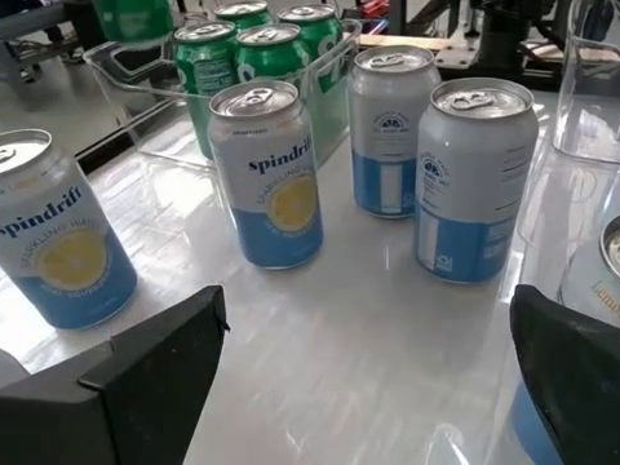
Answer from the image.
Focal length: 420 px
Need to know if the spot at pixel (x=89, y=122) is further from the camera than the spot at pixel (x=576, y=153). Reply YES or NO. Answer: YES
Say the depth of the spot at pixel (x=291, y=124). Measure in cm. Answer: The estimated depth of the spot at pixel (x=291, y=124) from the camera is 25.5 cm.
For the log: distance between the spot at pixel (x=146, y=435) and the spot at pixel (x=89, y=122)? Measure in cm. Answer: Going straight from the spot at pixel (x=146, y=435) to the spot at pixel (x=89, y=122) covers 327.2 cm.
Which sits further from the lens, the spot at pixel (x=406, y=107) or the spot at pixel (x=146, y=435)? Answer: Of the spot at pixel (x=146, y=435) and the spot at pixel (x=406, y=107), the more remote from the camera is the spot at pixel (x=406, y=107).
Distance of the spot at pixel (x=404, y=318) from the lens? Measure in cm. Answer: Measured from the camera, the spot at pixel (x=404, y=318) is 27.6 cm away.
